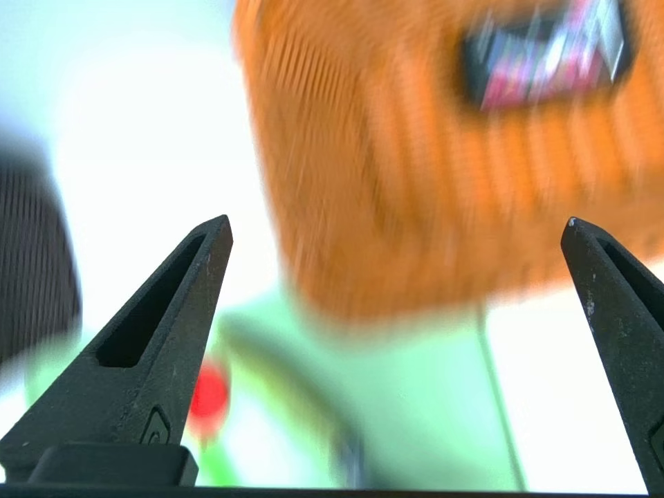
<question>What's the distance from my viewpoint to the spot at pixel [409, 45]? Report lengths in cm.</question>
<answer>29 centimetres</answer>
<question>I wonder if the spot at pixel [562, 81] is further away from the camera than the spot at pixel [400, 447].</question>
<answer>no</answer>
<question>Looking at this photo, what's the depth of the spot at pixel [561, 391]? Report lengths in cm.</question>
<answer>26 centimetres</answer>
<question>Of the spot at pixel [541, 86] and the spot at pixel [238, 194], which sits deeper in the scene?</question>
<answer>the spot at pixel [238, 194]</answer>
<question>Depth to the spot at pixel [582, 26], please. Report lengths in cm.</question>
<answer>24 centimetres</answer>
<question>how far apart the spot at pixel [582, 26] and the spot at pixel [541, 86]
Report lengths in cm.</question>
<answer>4 centimetres</answer>
